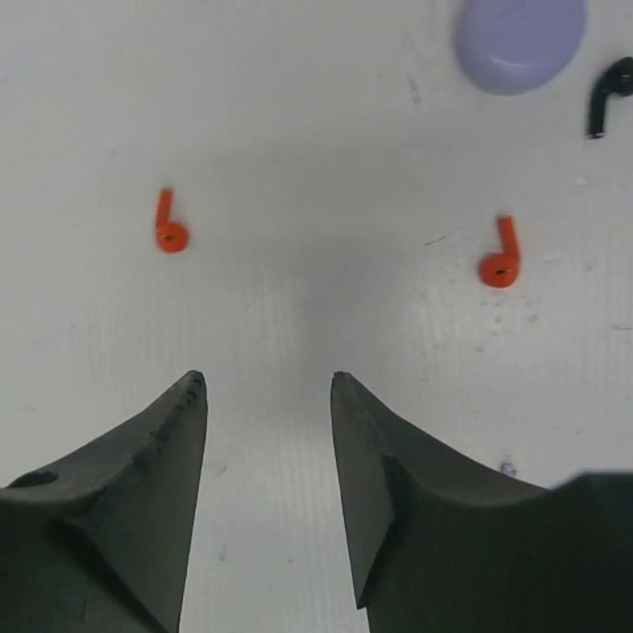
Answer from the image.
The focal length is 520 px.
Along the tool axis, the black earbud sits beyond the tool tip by 137 millimeters.
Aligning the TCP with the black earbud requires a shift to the right.
